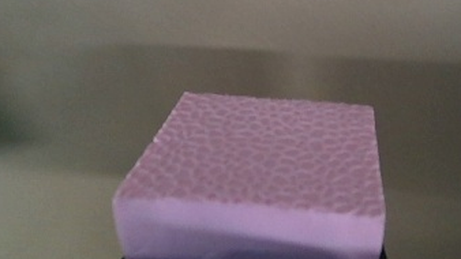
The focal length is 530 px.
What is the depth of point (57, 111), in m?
0.25
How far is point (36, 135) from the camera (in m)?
0.25
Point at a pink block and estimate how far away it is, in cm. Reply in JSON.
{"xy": [251, 211], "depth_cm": 11.3}
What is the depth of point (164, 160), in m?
0.13
